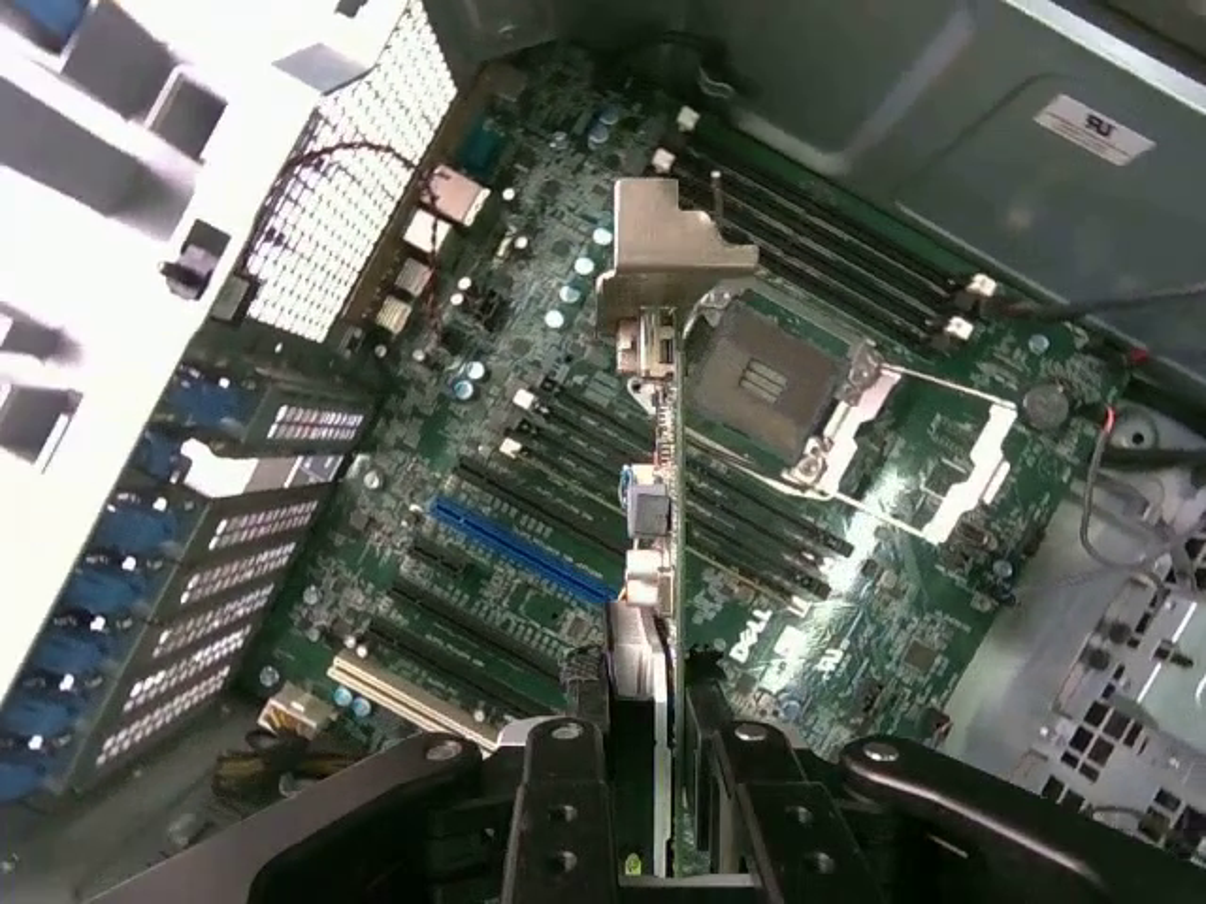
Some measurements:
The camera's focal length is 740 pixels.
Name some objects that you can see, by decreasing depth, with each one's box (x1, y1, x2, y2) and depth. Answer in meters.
black cable: [1102, 446, 1206, 471]; 0.337 m
green motherboard: [247, 49, 1125, 755]; 0.327 m
black cable: [986, 281, 1206, 322]; 0.242 m
black cable: [236, 141, 418, 271]; 0.211 m

